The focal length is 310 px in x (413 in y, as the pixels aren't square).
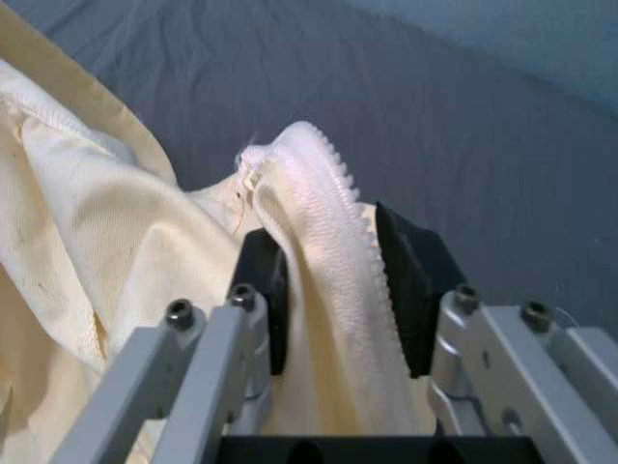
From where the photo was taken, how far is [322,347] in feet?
0.385

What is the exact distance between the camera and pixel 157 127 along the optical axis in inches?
12.80

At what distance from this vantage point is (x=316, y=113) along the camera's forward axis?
0.321m

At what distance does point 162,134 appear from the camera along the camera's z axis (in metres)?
0.321
